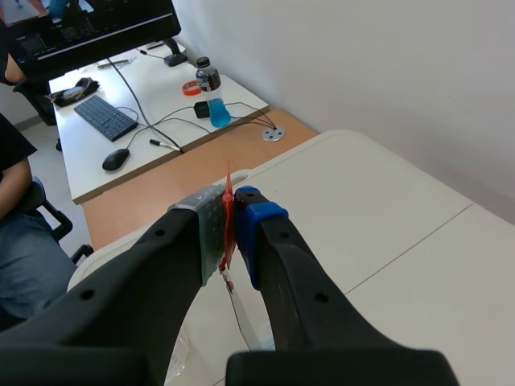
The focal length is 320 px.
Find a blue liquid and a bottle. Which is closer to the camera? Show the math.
Blue liquid: at (219, 114), depth ≈ 104.7 cm
Bottle: at (208, 76), depth ≈ 93.3 cm
Comparison: 93.3 < 104.7
Closer: bottle
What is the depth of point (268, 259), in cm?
9.0
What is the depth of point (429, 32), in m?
0.509
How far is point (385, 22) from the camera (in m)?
0.573
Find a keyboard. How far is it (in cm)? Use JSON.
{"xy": [105, 117], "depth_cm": 122.0}
